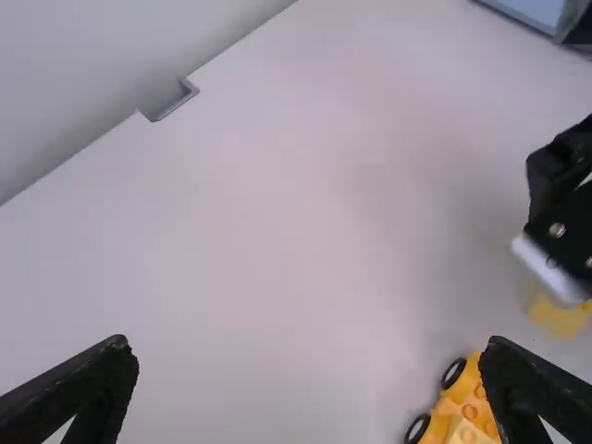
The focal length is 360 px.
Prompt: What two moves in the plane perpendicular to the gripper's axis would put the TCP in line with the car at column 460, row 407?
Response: right: 4.2 in, then down: 5.7 in

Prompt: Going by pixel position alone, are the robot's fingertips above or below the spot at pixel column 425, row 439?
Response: above

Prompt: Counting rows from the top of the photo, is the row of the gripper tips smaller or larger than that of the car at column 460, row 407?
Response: smaller

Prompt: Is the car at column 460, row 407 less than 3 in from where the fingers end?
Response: no

